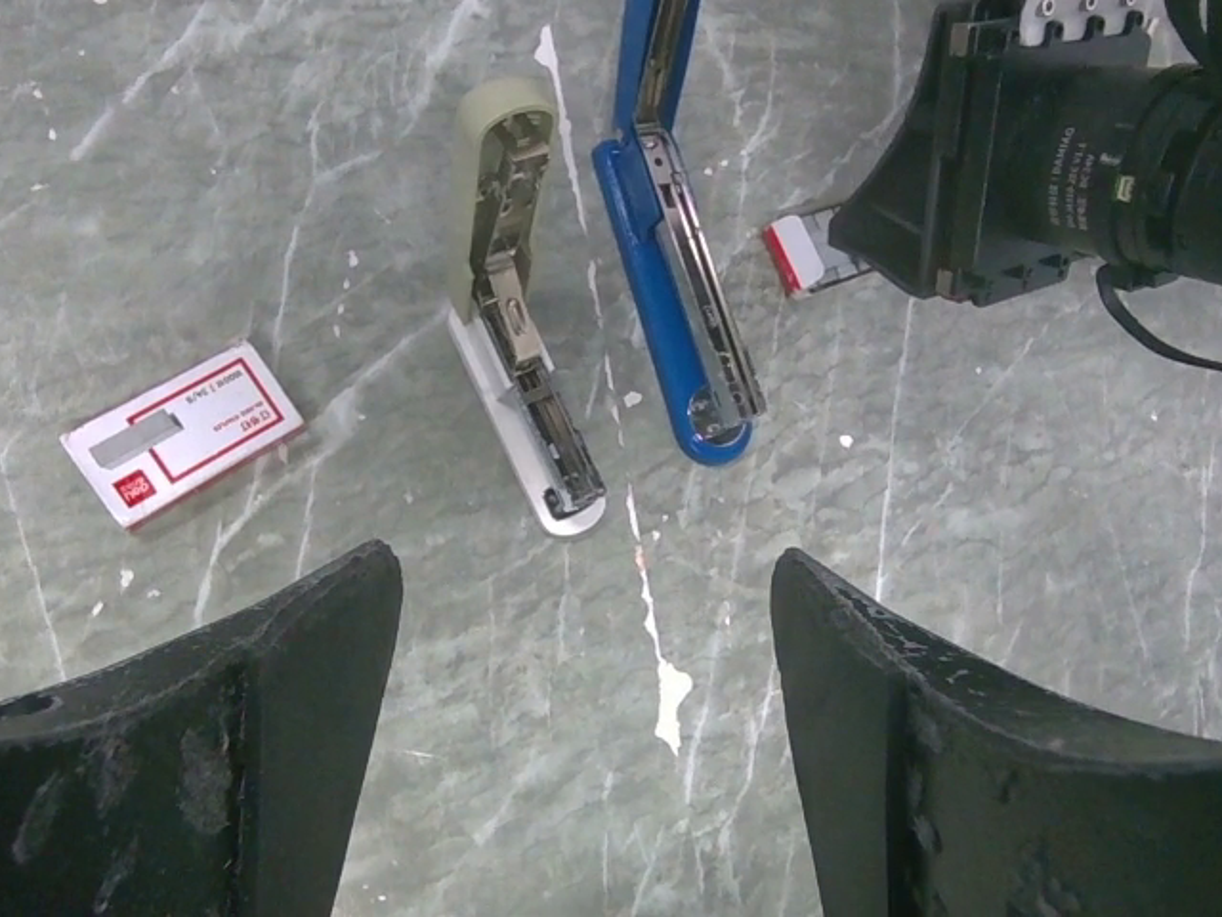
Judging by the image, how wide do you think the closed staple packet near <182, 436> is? 3.7 cm
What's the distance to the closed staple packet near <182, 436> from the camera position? 28.2 cm
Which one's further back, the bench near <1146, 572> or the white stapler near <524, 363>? the bench
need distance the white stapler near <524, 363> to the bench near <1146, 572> 38.0 cm
